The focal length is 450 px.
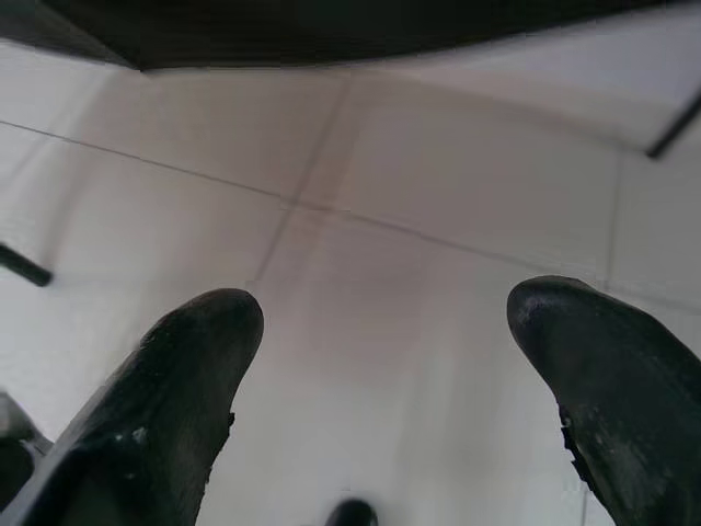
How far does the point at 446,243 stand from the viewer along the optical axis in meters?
0.840

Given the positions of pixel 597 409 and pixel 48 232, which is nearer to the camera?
pixel 597 409

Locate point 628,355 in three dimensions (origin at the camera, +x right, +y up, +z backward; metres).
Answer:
(0.043, -0.015, -0.068)

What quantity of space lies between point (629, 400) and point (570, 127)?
3.410 feet

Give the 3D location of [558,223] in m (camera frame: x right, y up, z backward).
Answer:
(0.401, 0.063, -0.848)

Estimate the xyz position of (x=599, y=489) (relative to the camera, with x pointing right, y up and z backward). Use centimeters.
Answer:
(4.2, -3.9, -7.4)

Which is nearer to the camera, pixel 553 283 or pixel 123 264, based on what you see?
pixel 553 283

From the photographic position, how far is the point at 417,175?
2.972 ft

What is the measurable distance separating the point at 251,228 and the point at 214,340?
799 mm

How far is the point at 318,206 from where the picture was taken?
87.5 centimetres

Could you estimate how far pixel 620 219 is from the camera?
84.9 cm

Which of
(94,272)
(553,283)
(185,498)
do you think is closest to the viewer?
(185,498)

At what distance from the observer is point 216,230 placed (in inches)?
33.70

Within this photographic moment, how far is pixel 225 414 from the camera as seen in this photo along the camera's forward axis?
3.28 inches

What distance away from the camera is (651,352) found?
0.065 meters

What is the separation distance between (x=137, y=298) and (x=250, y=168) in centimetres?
33.4

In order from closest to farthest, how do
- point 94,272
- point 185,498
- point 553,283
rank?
1. point 185,498
2. point 553,283
3. point 94,272

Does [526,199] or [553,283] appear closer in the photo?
[553,283]

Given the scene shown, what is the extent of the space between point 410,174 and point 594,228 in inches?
14.33

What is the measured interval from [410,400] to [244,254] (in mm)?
392

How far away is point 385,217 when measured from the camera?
0.861 meters

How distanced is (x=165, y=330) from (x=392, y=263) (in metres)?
0.759

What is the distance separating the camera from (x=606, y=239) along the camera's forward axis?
0.832m
